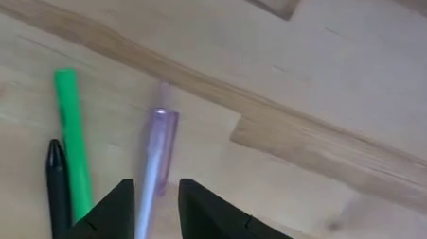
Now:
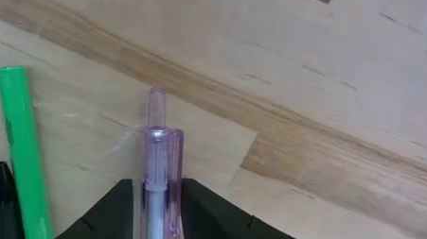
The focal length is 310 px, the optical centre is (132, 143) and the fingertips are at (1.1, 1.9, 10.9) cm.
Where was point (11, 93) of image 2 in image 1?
[65, 88]
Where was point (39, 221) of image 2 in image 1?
[82, 184]
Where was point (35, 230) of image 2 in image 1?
[80, 189]
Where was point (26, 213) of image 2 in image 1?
[73, 178]
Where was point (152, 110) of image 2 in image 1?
[160, 97]
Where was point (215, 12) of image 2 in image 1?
[207, 28]
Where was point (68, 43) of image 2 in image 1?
[105, 51]
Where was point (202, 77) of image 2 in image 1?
[197, 73]
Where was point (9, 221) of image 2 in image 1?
[60, 184]
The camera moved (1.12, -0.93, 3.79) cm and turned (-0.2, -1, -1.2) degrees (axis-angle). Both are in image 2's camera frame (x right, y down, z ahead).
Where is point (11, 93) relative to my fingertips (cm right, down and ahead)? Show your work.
Match in image 1: (65, 88)
Lens distortion: small
With the camera's turn undone = (65, 88) rotated by (0.2, 1, 1.2) degrees = (72, 86)
Disparity in x = 72 − 11 = 61 px
Pixels from centre = 72 − 132 = -60 px
Depth = (focal length × move right − pixels from centre × move ahead) ÷ disparity = (310 × 1.12 − (-60) × 3.79) ÷ 61 = (347.2 − (-227.4)) ÷ 61 = 574.6 ÷ 61 = 9.4 cm
Right of the camera = (x − centre x) × depth ÷ focal length = (11 − 132) × 9.4 ÷ 310 = -3.7 cm
Down from the camera = (y − centre y) × depth ÷ focal length = (93 − 143) × 9.4 ÷ 310 = -1.5 cm
From the fingertips = (right, down, depth) − fingertips = (-3.7, -1.5, 9.4) − (1.1, 1.9, 10.9) = (-4.8, -3.4, -1.5) cm
Between the fingers? no
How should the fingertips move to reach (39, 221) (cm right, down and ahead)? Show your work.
Match in image 1: (82, 184)
Lens distortion: small
With the camera's turn undone = (82, 184) rotated by (0.2, 1, 1.2) degrees = (87, 182)
Disparity in x = 87 − 39 = 48 px
Pixels from centre = 87 − 132 = -45 px
Depth = (focal length × move right − pixels from centre × move ahead) ÷ disparity = (310 × 1.12 − (-45) × 3.79) ÷ 48 = (347.2 − (-170.55)) ÷ 48 = 517.75 ÷ 48 = 10.8 cm
Right of the camera = (x − centre x) × depth ÷ focal length = (39 − 132) × 10.8 ÷ 310 = -3.2 cm
Down from the camera = (y − centre y) × depth ÷ focal length = (221 − 143) × 10.8 ÷ 310 = 2.7 cm
From the fingertips = (right, down, depth) − fingertips = (-3.2, 2.7, 10.8) − (1.1, 1.9, 10.9) = (-4.3, 0.8, -0.1) cm
Between the fingers? maybe
